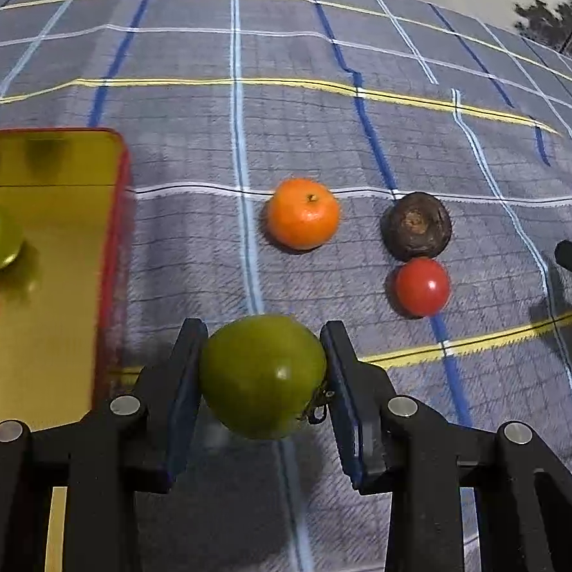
<question>Would the centre of the photo get closer to the dark brown fruit at x=416, y=224 if the dark brown fruit at x=416, y=224 were nudged slightly leftward? Return JSON.</question>
<answer>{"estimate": "yes"}</answer>
<question>If a robot wrongly reported which side of the orange at x=303, y=213 the dark brown fruit at x=416, y=224 is on, what did it report, right or left? Return JSON.</question>
<answer>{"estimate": "left"}</answer>
